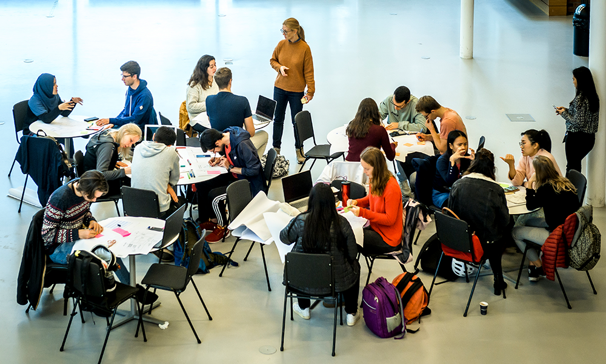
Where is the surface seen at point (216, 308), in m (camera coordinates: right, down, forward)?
(-0.72, 1.05, 5.11)

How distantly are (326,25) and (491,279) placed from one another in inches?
410

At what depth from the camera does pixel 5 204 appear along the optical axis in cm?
698

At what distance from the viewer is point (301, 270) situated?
4.44 metres

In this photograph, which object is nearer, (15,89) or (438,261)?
(438,261)

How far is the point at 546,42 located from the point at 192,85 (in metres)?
8.43

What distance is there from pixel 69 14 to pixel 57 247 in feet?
42.2

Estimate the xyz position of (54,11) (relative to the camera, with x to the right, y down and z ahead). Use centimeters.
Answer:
(-655, -448, 1619)

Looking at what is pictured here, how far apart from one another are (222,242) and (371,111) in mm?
2007

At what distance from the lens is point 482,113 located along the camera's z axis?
31.3 feet

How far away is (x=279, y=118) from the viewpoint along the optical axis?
26.8 feet

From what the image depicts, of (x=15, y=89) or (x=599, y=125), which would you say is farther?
(x=15, y=89)

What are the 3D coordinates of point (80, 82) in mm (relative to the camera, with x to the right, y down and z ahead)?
(-4012, -1785, 11070)

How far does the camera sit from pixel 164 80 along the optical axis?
1112cm

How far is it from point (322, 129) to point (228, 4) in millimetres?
9048

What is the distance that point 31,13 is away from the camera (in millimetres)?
15945

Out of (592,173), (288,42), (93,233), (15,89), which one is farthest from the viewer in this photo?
(15,89)

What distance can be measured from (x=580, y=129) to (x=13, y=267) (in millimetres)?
5832

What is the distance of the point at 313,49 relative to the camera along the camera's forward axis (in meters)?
12.9

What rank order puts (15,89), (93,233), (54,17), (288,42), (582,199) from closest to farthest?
(93,233), (582,199), (288,42), (15,89), (54,17)

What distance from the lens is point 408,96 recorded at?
23.3 feet

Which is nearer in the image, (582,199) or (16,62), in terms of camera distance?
(582,199)

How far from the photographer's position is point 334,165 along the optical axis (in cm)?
603
